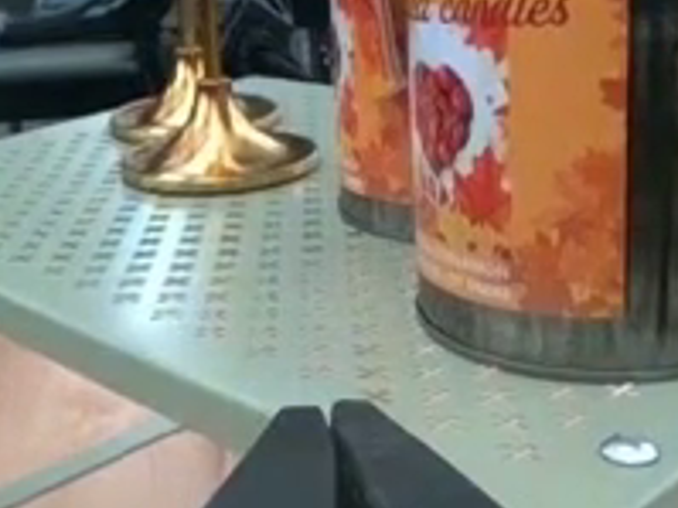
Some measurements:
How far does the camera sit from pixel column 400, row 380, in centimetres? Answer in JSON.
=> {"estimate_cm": 20.9}
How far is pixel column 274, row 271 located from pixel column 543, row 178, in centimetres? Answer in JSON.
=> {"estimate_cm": 10.4}
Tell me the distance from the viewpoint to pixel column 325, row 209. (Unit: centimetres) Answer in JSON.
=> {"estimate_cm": 32.2}
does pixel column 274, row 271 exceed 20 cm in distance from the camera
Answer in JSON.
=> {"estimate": true}
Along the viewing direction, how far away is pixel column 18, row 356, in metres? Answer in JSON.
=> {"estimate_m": 0.607}
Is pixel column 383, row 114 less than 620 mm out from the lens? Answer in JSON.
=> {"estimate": true}
